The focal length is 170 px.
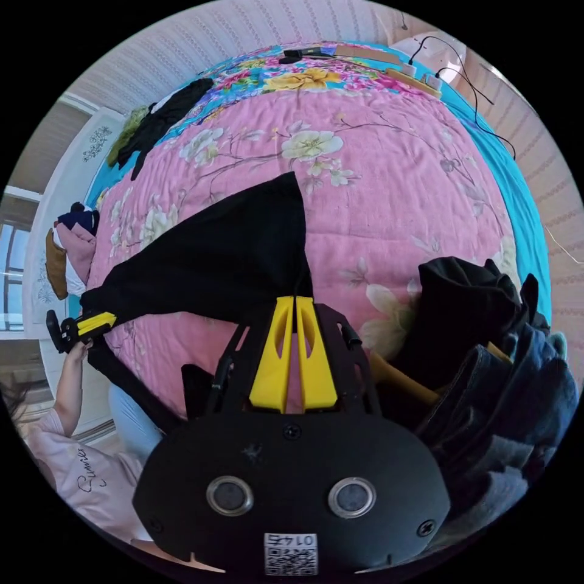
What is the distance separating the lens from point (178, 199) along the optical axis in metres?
0.276

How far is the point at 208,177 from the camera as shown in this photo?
0.826 ft

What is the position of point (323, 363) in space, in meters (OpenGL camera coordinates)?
(0.014, -0.029, -0.072)

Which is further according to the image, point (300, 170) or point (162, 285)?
point (162, 285)

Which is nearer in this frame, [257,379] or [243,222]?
[257,379]

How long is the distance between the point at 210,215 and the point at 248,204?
72 mm

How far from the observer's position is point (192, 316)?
0.251 meters

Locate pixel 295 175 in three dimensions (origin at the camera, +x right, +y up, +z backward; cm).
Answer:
(0.6, 18.5, -21.8)

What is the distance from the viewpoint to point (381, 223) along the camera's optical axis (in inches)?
7.74

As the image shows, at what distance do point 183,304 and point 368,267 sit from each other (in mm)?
292

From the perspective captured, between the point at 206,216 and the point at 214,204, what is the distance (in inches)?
1.00

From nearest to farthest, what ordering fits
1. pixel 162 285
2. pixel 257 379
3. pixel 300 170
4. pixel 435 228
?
1. pixel 257 379
2. pixel 435 228
3. pixel 300 170
4. pixel 162 285

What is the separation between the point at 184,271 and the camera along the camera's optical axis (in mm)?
256

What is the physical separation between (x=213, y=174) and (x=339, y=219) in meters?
0.250

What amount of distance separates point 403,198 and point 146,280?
0.483 m

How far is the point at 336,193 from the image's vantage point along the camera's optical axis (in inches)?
8.16

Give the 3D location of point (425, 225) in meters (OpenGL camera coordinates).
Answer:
(0.189, 0.102, -0.183)

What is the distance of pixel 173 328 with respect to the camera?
0.865 feet

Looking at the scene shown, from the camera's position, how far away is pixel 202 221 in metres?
0.249

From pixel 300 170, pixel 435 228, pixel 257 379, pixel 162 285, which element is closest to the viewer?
pixel 257 379

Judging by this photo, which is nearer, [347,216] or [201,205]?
[347,216]

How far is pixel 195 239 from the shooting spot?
24.7cm

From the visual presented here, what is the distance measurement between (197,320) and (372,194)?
0.325 metres
